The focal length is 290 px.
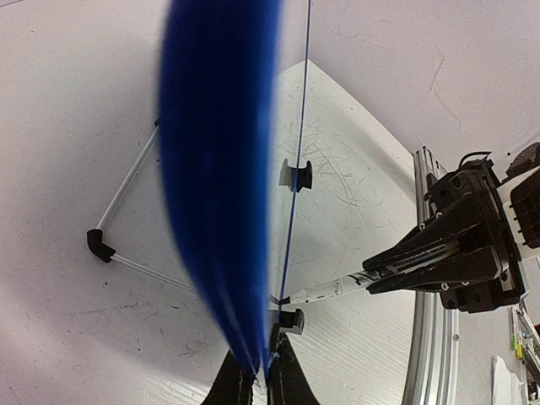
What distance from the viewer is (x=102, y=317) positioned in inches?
6.08

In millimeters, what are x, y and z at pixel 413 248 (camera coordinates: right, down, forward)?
(90, 30, 153)

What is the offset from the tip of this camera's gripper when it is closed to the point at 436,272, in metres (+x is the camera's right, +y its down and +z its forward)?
(0.102, -0.007, 0.050)

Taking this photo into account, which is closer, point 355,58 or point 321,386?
point 321,386

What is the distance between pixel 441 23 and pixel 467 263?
58.2 centimetres

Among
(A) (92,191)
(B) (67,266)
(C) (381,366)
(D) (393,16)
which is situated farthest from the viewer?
(D) (393,16)

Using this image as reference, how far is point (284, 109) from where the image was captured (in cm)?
40.8

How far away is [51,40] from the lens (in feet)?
0.799

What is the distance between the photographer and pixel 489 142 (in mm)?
549

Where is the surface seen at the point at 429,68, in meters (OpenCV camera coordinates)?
(0.371, -0.287, 0.524)

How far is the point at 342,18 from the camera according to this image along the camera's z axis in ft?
1.769

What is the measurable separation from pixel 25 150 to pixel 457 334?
1.831 feet

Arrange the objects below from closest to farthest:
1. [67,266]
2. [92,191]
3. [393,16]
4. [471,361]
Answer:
[67,266] → [92,191] → [471,361] → [393,16]

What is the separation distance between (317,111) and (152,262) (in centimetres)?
36.9

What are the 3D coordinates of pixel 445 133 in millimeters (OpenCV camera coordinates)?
(445, -154, 590)

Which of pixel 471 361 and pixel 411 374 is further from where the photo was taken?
pixel 471 361

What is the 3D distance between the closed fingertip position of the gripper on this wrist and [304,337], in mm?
153

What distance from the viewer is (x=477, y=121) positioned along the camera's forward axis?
1.767 feet

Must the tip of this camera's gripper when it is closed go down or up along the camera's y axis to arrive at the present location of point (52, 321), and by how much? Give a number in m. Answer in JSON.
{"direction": "down", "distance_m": 0.026}

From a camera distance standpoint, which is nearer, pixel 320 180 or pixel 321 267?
pixel 321 267

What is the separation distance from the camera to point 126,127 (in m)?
0.242

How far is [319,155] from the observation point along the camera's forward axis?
15.28 inches

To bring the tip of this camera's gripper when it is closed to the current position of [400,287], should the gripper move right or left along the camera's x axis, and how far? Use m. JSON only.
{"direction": "right", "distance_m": 0.082}

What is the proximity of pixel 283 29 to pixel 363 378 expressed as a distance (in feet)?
2.244

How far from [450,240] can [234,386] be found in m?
0.153

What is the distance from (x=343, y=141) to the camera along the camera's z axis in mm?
452

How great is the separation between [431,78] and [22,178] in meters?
0.720
